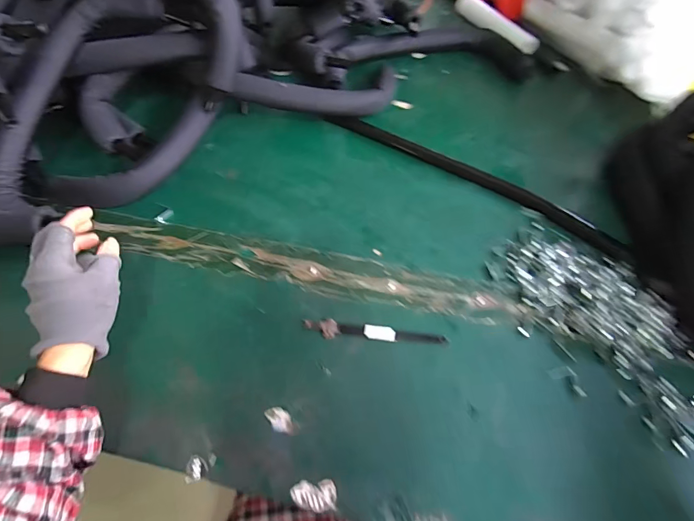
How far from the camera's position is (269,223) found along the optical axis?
56.5 cm

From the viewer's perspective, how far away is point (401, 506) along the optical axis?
0.389m

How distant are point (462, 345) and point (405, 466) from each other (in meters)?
0.154

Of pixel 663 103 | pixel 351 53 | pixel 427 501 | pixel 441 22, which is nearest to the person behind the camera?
pixel 427 501

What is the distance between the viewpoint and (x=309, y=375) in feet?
1.472

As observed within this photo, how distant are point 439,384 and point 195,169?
19.39 inches

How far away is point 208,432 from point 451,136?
59.5cm

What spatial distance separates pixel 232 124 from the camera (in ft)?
2.204

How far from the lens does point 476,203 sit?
60.0cm

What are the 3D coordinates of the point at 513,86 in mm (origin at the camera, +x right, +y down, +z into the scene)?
(336, -355, 777)

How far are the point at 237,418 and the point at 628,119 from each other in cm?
82.1

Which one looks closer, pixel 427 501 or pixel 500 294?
pixel 427 501

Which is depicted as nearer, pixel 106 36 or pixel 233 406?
pixel 233 406

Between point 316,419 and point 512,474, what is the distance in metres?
0.211

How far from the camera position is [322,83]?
0.721m

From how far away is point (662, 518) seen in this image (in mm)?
414

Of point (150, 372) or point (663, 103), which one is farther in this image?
point (663, 103)

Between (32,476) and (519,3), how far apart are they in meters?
1.134

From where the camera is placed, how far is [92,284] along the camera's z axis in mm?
325

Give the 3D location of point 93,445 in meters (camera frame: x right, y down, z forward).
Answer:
(-0.219, 0.160, 0.321)

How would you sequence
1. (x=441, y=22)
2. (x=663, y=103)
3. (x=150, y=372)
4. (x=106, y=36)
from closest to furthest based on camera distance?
(x=150, y=372) < (x=106, y=36) < (x=663, y=103) < (x=441, y=22)

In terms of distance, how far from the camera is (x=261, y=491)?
1.268 ft

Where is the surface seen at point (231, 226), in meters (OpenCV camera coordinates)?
(-0.175, -0.051, 0.558)
